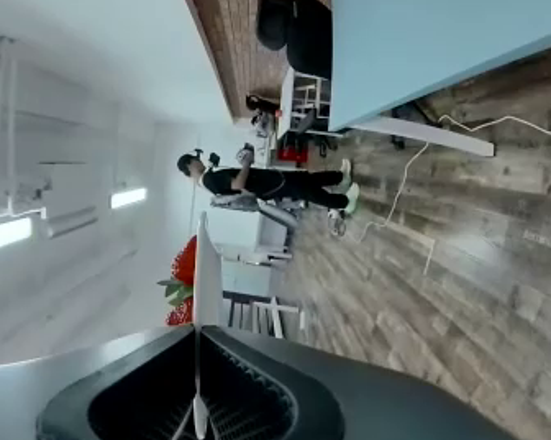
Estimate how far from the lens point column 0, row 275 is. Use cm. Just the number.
137.9
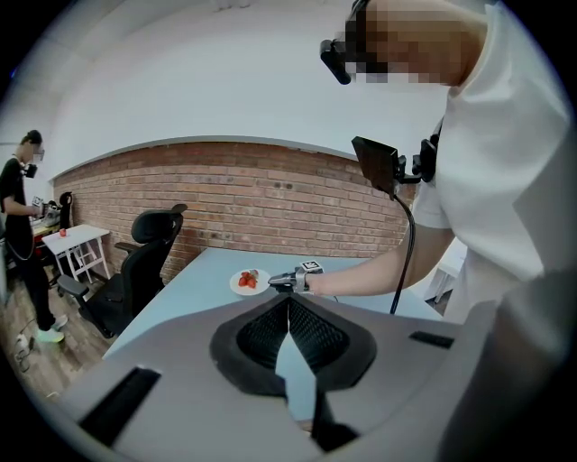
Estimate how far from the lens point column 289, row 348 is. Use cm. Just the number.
30.3
